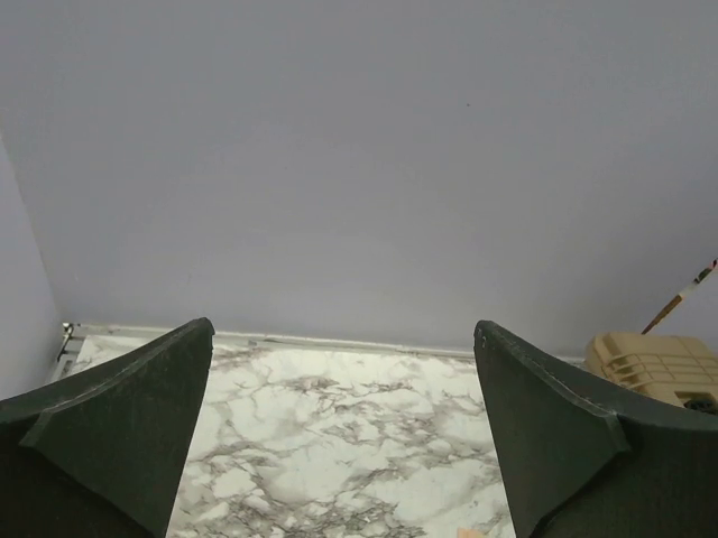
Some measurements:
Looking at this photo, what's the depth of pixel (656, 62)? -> approximately 0.577 m
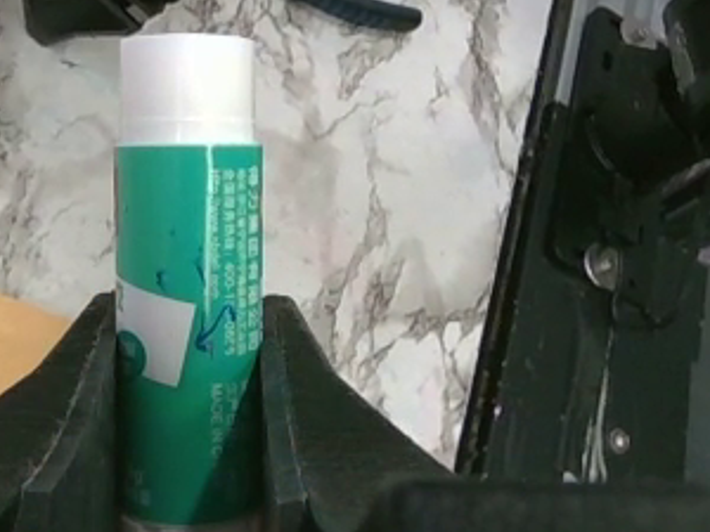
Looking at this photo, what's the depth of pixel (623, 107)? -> approximately 0.548 m
